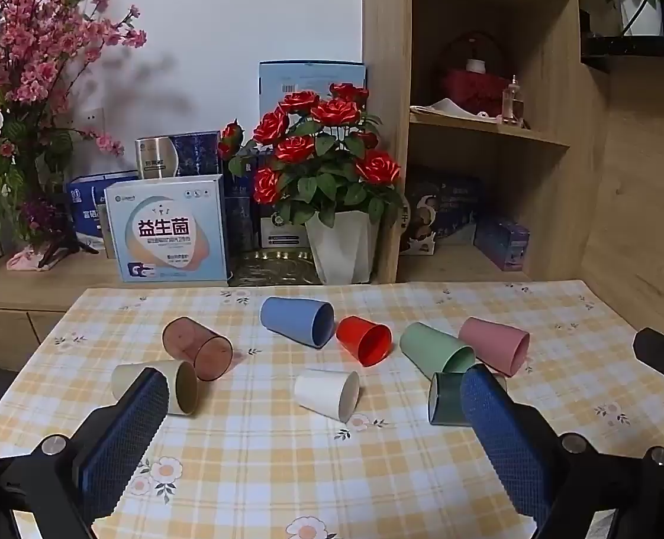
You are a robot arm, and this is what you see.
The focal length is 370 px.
[request] So how far away from us is the spot at pixel <405, 19> in this picture (cm)?
[reply] 53.1 cm
[request] Any idea how far the spot at pixel <321, 279> is from the spot at pixel <378, 247> (cm)?
[reply] 14.5 cm
[request] Tell me the distance between the spot at pixel <337, 460> and the spot at pixel <287, 460>. Use cm.
[reply] 5.6 cm
[request] Where along the depth axis is the spot at pixel <287, 460>, counting from the camera (cm)?
[reply] 36.8 cm
